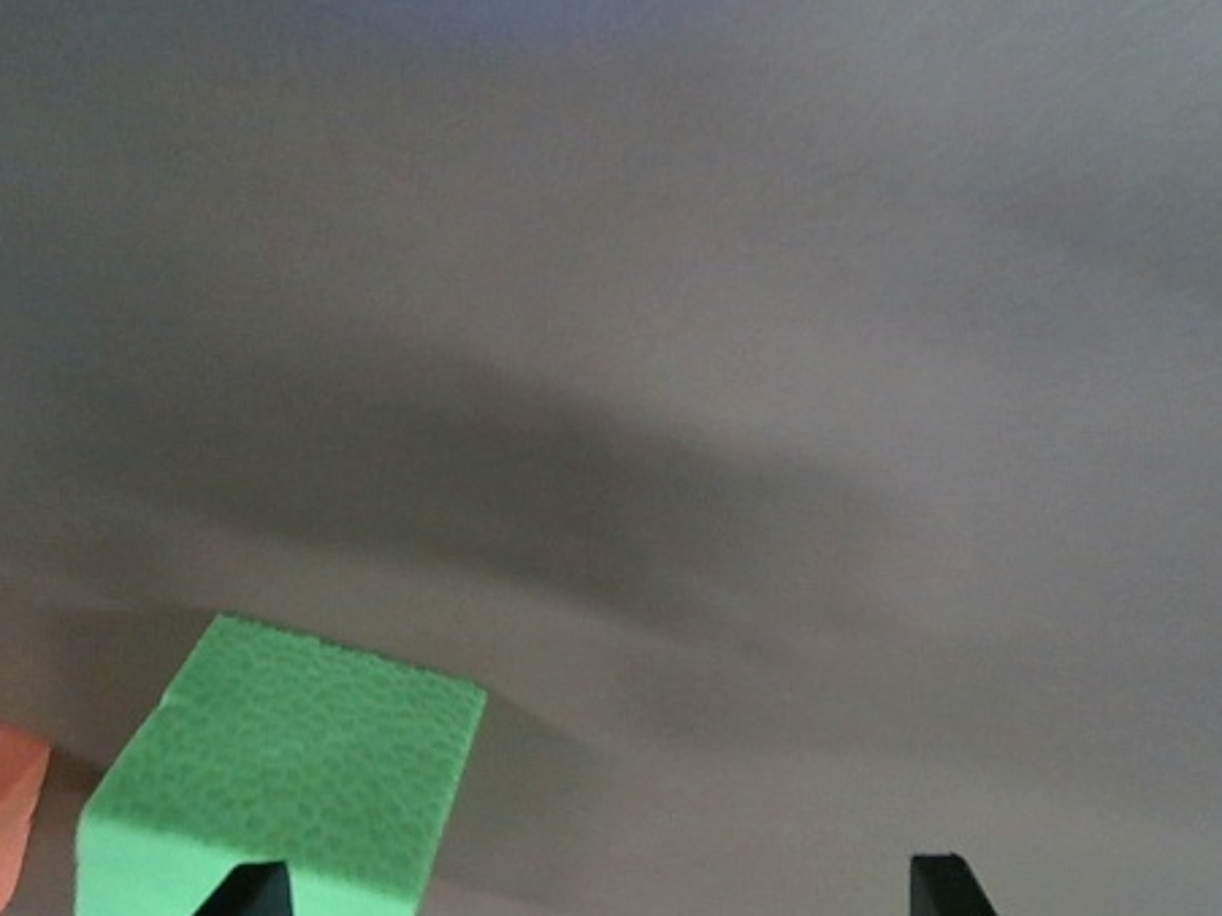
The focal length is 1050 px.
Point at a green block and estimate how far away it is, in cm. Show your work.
Location: (307, 752)
Opposite edges: (101, 785), (424, 886)
Apparent size = sqrt((424 - 101)**2 + (886 - 785)**2) = 338 px
Physical size ~ 5.8 cm
Distance = focal length * physical size / apparent size = 1050 * 5.8 / 338 = 18.0 cm
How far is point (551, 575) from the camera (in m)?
0.216
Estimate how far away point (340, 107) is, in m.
0.168
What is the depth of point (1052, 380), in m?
0.185
